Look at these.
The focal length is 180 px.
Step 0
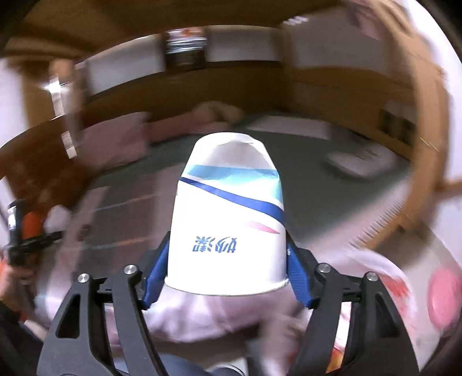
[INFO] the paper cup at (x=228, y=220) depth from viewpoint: 9.1 cm
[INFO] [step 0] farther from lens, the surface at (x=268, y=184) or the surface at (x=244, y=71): the surface at (x=244, y=71)
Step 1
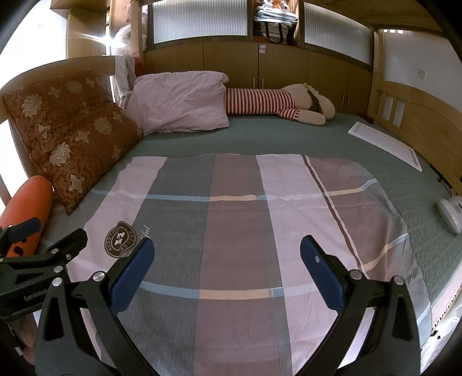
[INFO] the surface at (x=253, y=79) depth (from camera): 107.3 cm
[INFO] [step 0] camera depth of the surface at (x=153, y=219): 48.7 cm
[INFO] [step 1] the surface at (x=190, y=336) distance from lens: 16.8 cm
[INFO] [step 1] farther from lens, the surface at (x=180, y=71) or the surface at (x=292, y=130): the surface at (x=180, y=71)
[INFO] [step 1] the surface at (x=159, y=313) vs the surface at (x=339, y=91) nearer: the surface at (x=159, y=313)
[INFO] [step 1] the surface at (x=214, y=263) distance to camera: 26.2 cm
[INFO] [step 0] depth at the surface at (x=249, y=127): 112.2 cm
